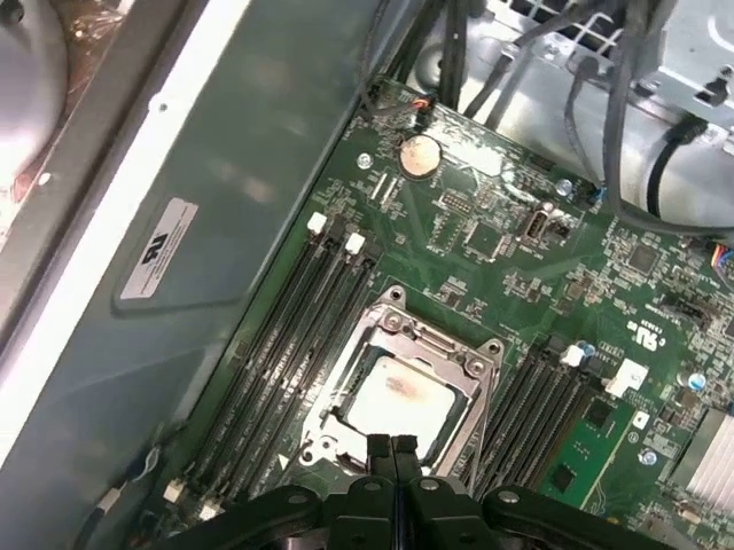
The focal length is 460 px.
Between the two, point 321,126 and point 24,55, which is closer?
point 321,126

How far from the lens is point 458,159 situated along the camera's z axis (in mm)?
229

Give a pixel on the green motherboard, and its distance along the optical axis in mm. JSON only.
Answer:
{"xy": [505, 265], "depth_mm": 228}

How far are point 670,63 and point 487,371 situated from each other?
0.14 metres

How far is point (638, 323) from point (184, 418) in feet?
0.77

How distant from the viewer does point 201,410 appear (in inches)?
9.16

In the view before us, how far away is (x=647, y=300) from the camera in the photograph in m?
0.23

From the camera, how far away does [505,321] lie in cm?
22.8

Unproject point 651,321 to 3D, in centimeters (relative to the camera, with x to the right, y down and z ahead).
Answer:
(14.4, 2.1, 22.5)

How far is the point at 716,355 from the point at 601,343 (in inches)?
2.24

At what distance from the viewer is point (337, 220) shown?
0.23 m

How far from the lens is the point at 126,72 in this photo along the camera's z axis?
8.2 centimetres

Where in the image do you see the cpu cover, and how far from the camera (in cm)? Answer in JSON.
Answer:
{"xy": [442, 335], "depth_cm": 22.5}

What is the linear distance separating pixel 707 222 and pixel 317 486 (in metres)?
0.24

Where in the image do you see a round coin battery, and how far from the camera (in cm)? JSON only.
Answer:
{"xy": [420, 155], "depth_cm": 22.4}

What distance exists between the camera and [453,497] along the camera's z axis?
10.6 centimetres

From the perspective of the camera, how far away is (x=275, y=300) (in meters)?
0.23

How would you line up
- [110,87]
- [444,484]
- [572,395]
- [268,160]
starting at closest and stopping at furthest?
1. [110,87]
2. [444,484]
3. [268,160]
4. [572,395]

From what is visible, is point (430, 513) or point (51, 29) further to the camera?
point (51, 29)

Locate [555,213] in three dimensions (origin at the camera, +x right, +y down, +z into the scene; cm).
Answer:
(9.6, -3.3, 22.7)
